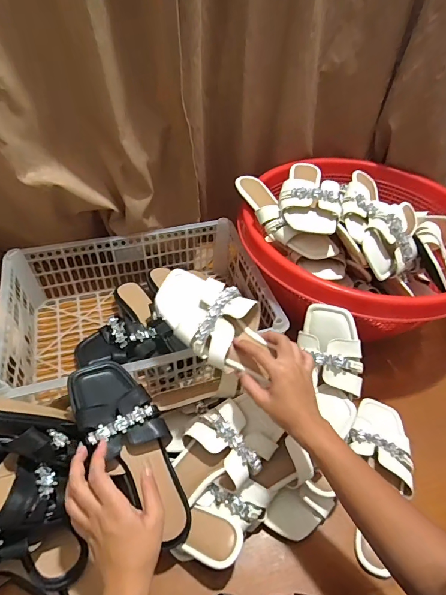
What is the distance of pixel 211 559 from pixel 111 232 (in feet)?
1.953

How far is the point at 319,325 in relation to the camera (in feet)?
1.848

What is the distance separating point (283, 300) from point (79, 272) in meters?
0.427

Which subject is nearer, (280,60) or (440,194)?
(280,60)

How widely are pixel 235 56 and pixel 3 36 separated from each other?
1.166 ft

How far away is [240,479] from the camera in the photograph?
0.470m

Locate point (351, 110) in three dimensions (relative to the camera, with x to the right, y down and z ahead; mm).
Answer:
(269, -391, 762)

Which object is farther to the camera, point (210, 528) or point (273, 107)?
point (273, 107)

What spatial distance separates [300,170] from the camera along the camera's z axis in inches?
27.98

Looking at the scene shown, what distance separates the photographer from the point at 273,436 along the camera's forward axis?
1.640 ft

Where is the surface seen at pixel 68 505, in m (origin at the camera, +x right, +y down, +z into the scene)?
(-0.156, 0.211, 0.370)

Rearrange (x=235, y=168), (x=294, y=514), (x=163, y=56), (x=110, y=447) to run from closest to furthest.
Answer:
1. (x=110, y=447)
2. (x=294, y=514)
3. (x=163, y=56)
4. (x=235, y=168)

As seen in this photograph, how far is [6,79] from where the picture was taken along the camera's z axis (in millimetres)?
503

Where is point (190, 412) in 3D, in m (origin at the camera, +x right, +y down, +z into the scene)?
(-0.051, 0.183, 0.582)

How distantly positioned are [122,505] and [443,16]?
0.846 meters

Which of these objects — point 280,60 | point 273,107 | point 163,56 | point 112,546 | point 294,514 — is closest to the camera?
point 112,546

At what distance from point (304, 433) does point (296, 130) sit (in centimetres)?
63.2

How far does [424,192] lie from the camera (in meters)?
0.773

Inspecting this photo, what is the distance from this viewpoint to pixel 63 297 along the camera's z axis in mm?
778

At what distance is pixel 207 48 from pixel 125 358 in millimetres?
565

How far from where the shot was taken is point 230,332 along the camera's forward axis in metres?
0.464

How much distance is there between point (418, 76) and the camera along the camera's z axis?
67.1 centimetres

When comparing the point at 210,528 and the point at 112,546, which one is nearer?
the point at 112,546
